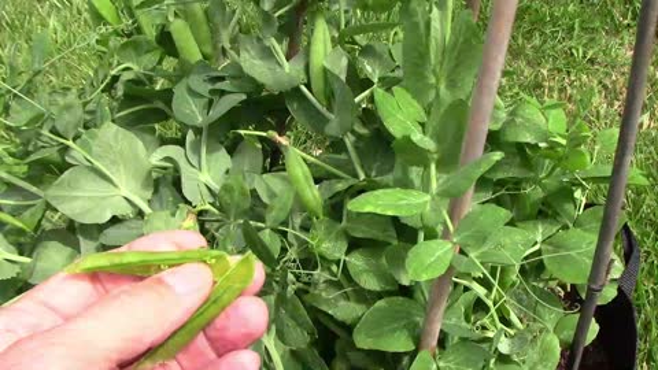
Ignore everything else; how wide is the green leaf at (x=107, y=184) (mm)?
46mm.
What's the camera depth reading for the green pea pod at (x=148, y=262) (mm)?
553mm.
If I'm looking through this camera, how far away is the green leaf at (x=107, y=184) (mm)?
599mm.
